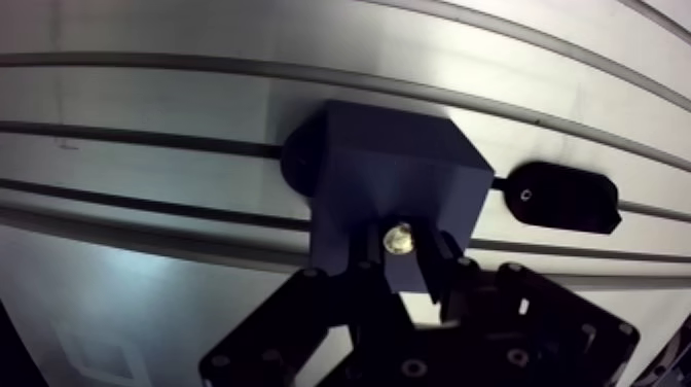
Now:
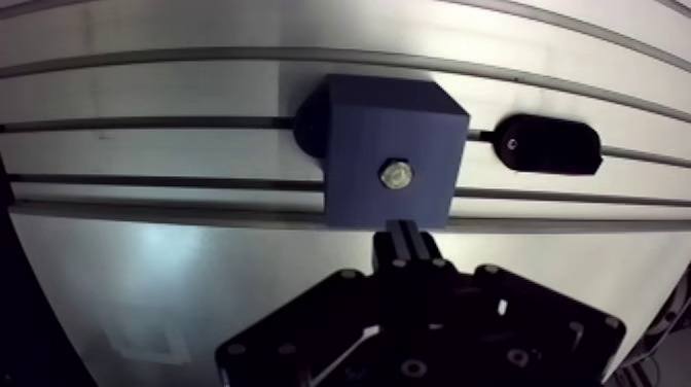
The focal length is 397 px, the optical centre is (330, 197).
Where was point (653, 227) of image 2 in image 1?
[655, 284]
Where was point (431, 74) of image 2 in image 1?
[445, 109]
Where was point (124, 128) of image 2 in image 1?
[89, 138]
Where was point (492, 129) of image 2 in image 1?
[505, 176]
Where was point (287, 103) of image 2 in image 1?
[276, 129]
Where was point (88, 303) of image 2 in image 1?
[47, 318]
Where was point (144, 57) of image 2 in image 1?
[115, 59]
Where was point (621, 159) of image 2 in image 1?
[636, 214]
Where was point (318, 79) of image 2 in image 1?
[315, 105]
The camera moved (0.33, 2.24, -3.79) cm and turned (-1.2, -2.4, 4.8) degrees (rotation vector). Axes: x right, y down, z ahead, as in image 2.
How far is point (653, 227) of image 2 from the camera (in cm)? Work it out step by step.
Same point in image 1: (655, 284)
Lens distortion: too large to triangulate
Estimated depth ≈ 32.9 cm
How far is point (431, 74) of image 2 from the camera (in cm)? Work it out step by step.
Same point in image 1: (445, 109)
Lens distortion: too large to triangulate
Estimated depth ≈ 25.6 cm
